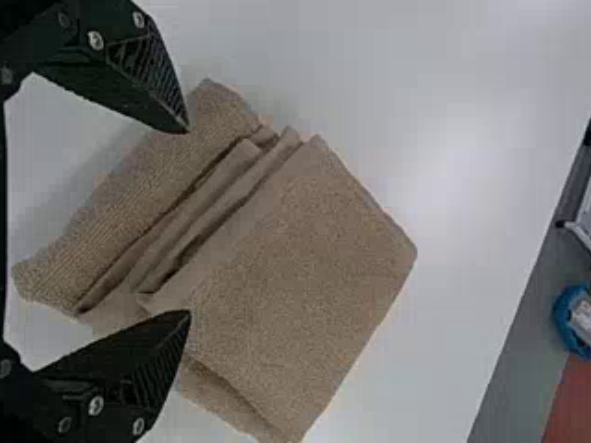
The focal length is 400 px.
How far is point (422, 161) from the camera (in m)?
0.400
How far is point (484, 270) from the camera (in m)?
0.442
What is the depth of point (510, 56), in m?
0.479
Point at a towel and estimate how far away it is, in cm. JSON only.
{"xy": [268, 250], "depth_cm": 27.4}
